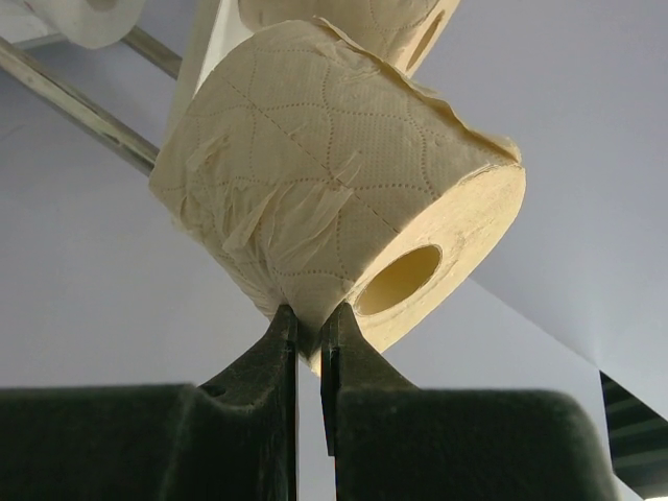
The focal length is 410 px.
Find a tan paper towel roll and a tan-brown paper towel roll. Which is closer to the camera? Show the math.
Tan paper towel roll: pixel (400, 30), depth ≈ 20.9 cm
Tan-brown paper towel roll: pixel (332, 183), depth ≈ 11.9 cm
Depths: 11.9 < 20.9
Closer to the camera: tan-brown paper towel roll
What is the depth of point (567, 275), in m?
0.603
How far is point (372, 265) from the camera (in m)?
0.115
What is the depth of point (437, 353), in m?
0.592
